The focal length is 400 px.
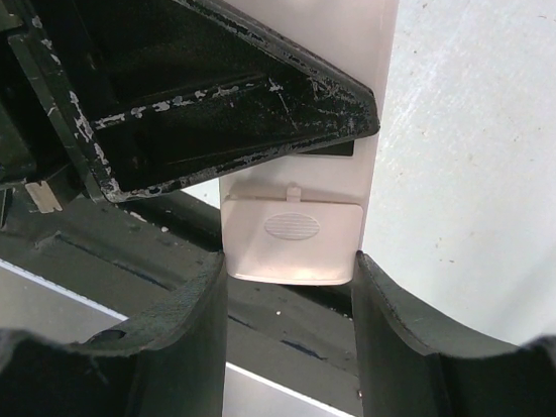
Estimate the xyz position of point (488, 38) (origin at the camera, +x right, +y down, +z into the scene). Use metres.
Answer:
(0.133, -0.107, 0.243)

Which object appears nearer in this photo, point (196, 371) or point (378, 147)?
point (196, 371)

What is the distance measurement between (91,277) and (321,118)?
345 millimetres

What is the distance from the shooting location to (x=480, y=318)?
0.34m

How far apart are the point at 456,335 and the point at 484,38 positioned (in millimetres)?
237

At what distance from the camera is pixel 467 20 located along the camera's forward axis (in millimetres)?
241

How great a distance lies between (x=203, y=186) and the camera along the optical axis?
326 millimetres

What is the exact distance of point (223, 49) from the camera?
10.8 centimetres

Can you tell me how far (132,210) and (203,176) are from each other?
249 millimetres

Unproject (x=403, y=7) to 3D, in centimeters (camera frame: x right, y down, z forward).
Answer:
(7.8, -12.5, 24.3)

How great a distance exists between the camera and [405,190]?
0.979ft

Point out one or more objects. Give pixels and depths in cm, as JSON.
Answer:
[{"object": "cover", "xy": [292, 235], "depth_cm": 14.2}]

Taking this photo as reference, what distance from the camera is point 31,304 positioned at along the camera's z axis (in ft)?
1.38

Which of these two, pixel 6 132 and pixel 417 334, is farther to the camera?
pixel 6 132

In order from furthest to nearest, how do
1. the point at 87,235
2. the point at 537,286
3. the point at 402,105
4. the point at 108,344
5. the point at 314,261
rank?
the point at 87,235 > the point at 537,286 > the point at 402,105 > the point at 314,261 > the point at 108,344

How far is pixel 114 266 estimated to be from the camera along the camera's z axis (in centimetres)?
37.5

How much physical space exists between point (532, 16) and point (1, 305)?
1.770ft

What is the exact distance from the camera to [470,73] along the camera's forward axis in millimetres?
254
